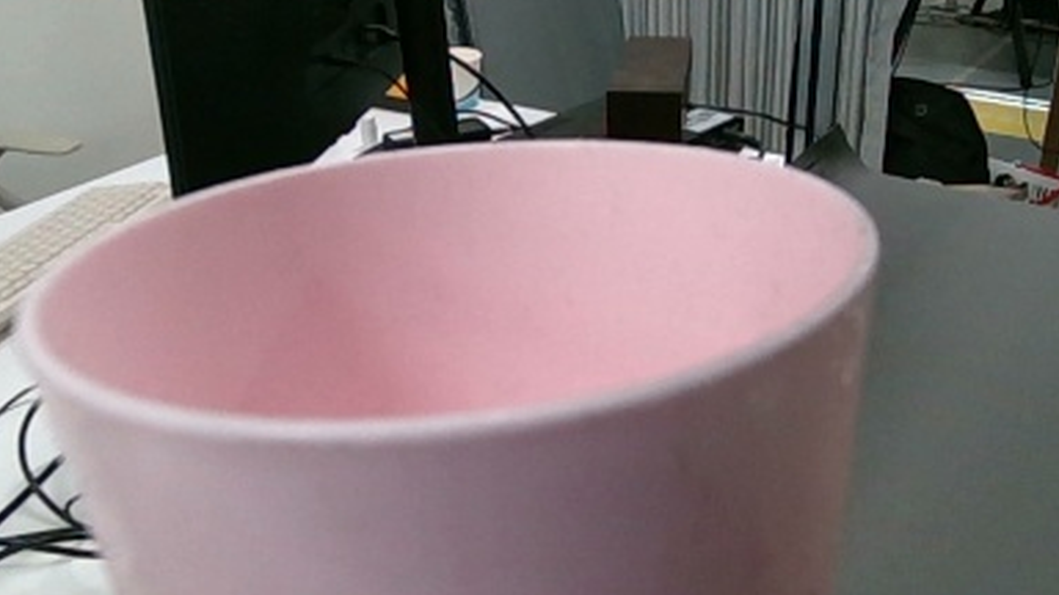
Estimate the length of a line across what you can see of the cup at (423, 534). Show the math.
True size ≈ 5.6 cm
Opposite edges: (97, 534), (836, 534)
Apparent size = 836 - 97 = 739 px
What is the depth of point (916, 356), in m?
0.864
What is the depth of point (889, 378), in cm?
83.5
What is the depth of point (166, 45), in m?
0.675
